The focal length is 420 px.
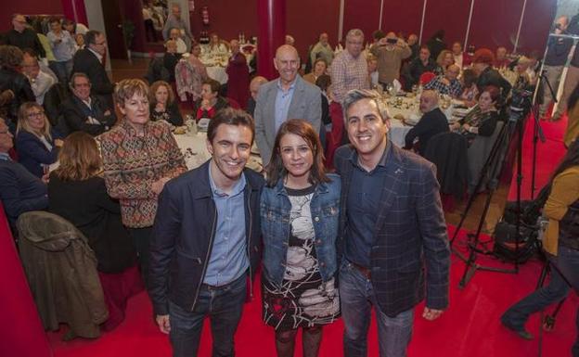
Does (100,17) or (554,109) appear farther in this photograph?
(100,17)

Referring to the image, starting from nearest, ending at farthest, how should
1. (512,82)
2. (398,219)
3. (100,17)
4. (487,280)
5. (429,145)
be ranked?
(398,219), (487,280), (429,145), (512,82), (100,17)

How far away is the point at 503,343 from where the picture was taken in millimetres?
2867

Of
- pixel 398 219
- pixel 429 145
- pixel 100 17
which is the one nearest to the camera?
pixel 398 219

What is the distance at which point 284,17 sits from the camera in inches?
203

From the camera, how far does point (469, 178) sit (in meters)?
4.72

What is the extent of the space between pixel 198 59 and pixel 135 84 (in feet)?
16.7

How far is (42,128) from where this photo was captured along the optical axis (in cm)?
373

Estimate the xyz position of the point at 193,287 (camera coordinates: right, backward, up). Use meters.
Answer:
(-0.43, -1.87, -0.49)

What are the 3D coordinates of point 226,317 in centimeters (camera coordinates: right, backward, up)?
(-31, -207, -69)

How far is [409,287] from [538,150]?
5669mm

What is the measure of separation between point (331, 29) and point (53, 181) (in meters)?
11.8

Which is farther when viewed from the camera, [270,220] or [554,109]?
[554,109]

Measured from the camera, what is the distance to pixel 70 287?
263 centimetres

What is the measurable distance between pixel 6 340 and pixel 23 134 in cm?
200

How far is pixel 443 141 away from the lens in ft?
14.0

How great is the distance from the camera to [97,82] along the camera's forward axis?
18.9 ft

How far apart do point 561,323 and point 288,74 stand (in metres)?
2.84

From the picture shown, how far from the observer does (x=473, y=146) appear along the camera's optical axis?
15.1ft

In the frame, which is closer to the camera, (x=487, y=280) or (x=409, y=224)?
(x=409, y=224)

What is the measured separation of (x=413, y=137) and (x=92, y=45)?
4.43m

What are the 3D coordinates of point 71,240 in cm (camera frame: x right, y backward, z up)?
(-130, -249, -37)

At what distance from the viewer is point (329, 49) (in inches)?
368
